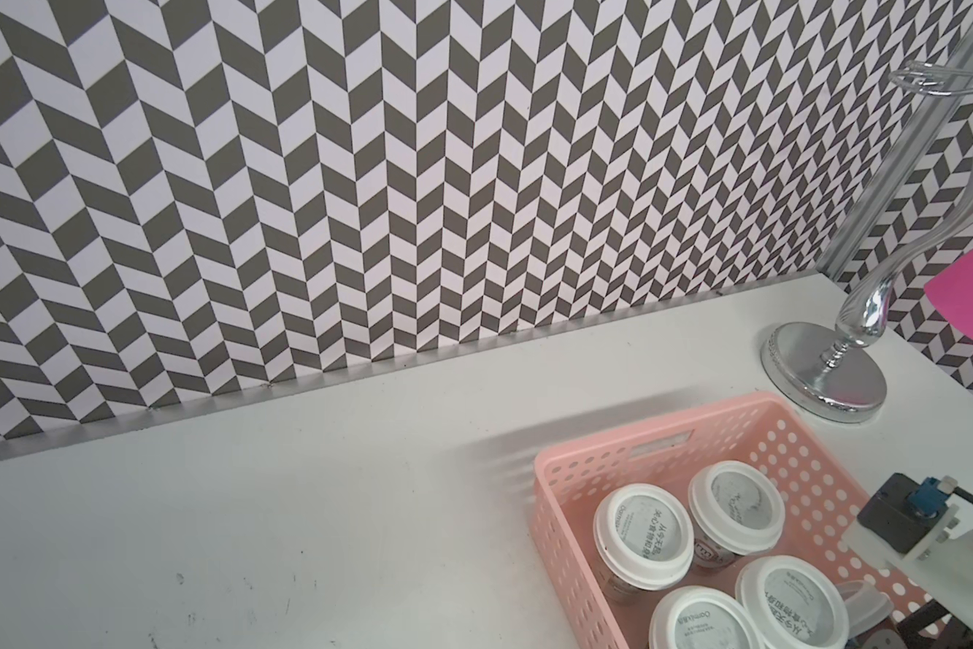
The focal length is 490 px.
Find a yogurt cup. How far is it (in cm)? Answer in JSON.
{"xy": [735, 500], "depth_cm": 38.2}
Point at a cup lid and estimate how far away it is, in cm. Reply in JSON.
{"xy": [706, 643], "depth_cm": 31.0}
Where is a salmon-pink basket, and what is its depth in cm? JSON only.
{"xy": [657, 451], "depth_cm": 43.7}
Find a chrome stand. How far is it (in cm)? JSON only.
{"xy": [817, 363], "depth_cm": 60.4}
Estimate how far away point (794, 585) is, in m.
0.347
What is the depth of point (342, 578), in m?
0.371
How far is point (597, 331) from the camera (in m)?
0.603
